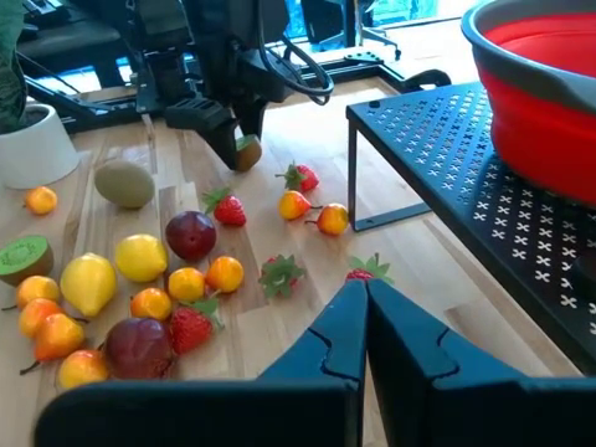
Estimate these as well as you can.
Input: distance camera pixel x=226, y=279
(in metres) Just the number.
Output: 0.358
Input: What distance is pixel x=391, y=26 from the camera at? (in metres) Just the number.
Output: 3.557
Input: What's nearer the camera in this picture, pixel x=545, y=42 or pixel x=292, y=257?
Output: pixel x=545, y=42
